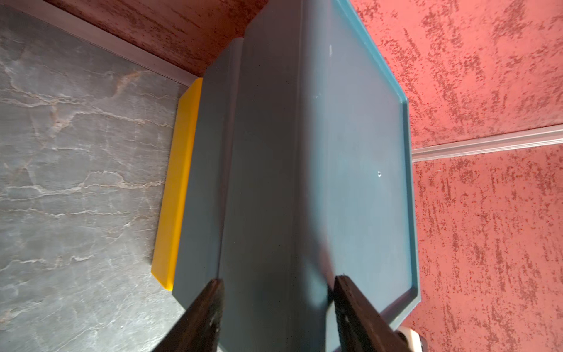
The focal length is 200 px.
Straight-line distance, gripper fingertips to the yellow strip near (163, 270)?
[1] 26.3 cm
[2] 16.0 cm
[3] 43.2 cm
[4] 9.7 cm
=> 2
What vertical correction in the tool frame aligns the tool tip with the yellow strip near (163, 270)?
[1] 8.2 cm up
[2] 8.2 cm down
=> 2
